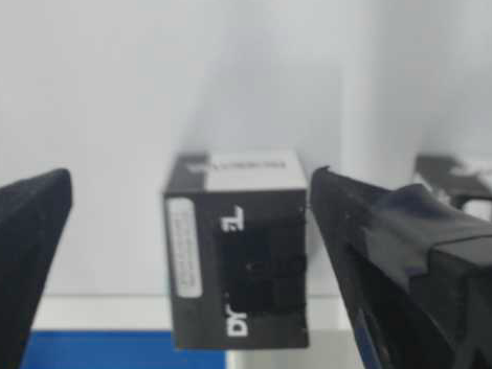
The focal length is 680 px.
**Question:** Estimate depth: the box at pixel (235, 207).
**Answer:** roughly 0.223 metres

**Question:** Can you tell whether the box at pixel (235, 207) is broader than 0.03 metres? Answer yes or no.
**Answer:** yes

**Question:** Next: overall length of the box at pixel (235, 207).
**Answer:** roughly 0.073 metres

